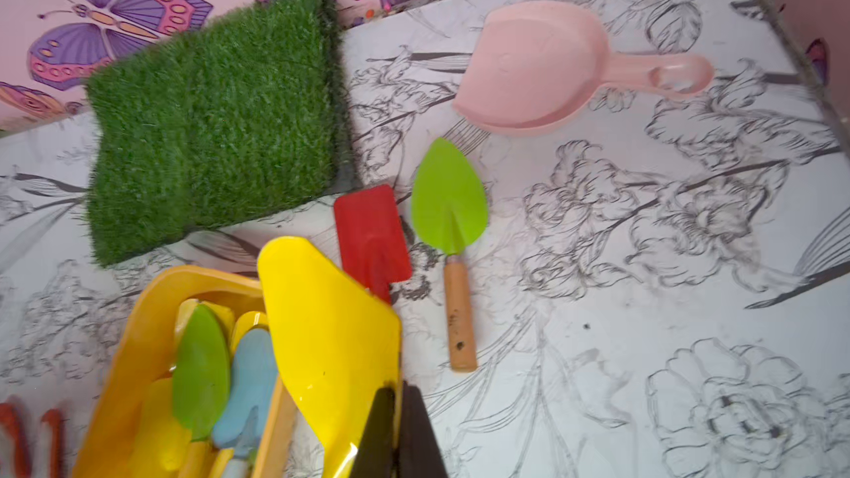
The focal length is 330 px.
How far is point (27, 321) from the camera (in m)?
0.410
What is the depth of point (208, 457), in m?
0.280
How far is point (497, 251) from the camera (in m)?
0.303
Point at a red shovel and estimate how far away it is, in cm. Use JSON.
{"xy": [373, 246], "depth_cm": 32.2}
